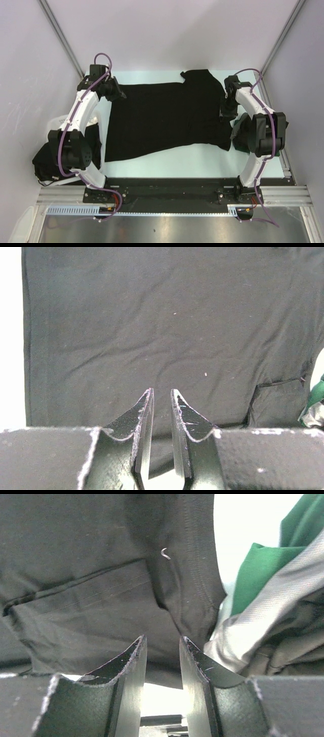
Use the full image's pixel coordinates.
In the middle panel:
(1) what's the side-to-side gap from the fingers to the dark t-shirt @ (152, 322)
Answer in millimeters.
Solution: Left 16 millimeters.
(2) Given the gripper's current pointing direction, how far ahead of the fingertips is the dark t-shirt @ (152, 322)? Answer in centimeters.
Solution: About 18.2 centimeters.
